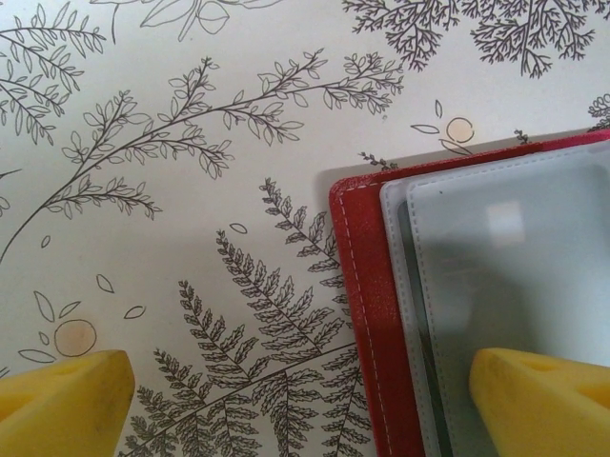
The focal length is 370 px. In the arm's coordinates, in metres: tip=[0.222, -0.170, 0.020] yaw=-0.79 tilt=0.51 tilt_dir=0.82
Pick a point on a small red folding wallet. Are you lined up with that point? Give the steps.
Small red folding wallet: at (395, 390)
Going straight down, the gripper lands at: (316, 353)
Offset right in the picture ≈ 0.021 m
Offset up in the picture ≈ -0.009 m
Picture right, in the arm's axes = (cos(yaw), sin(yaw)) = (cos(-0.79), sin(-0.79)) = (0.704, -0.710)
Picture up, in the arm's axes = (-sin(yaw), cos(yaw)) = (0.710, 0.704)
Move = offset right * picture right + offset up * picture up = 0.021 * (0.704, -0.710) + (-0.009) * (0.710, 0.704) = (0.008, -0.021) m
Goal = tip + move = (0.222, -0.170) + (0.008, -0.021) = (0.230, -0.191) m
Distance to move = sqrt(0.008^2 + (-0.021)^2) = 0.022 m
Lined up (within 0.02 m)? 0.022 >= 0.02, so no
